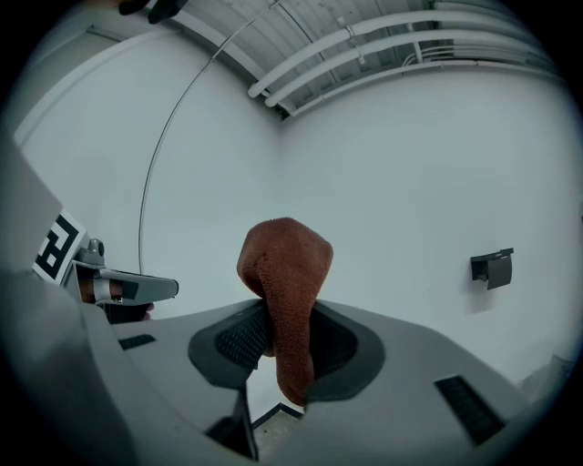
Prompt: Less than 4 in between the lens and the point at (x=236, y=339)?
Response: Yep.

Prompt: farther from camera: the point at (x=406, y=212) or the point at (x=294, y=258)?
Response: The point at (x=406, y=212).

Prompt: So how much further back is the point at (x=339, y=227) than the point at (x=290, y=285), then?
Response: 25.7 in.

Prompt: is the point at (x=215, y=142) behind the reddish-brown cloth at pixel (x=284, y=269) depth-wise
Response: Yep.

